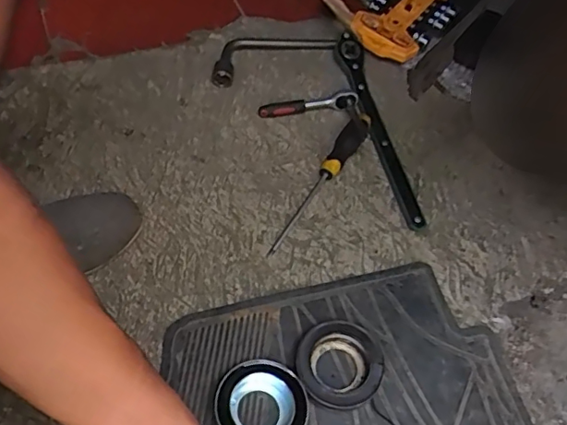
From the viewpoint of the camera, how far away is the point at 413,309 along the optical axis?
0.655 m

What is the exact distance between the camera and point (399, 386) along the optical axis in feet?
1.982

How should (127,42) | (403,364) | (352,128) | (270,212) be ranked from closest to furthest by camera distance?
(403,364)
(270,212)
(352,128)
(127,42)

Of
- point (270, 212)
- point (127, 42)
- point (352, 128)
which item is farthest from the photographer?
point (127, 42)

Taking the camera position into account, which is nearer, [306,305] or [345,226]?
[306,305]

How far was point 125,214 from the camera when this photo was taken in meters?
0.643

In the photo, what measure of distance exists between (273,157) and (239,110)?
0.315 feet

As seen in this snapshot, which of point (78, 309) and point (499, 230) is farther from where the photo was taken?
point (499, 230)

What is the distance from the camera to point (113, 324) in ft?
1.172

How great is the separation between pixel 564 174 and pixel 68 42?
2.471 ft

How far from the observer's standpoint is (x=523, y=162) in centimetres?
79.2

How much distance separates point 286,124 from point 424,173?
0.689 ft

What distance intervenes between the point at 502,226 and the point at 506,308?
0.394 feet

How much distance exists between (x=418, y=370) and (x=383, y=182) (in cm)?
26.7

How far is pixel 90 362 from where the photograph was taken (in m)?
0.339

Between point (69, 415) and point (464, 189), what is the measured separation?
61.2cm

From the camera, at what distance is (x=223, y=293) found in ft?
2.098

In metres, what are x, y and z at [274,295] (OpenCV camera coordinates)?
(-0.010, 0.099, 0.645)

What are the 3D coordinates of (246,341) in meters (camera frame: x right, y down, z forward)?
(-0.042, 0.146, 0.609)

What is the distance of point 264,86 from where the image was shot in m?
0.828

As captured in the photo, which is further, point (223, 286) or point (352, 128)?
point (352, 128)

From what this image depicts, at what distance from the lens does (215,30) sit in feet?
2.955

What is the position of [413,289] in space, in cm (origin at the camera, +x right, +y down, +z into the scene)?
(15.8, 9.5, 66.5)
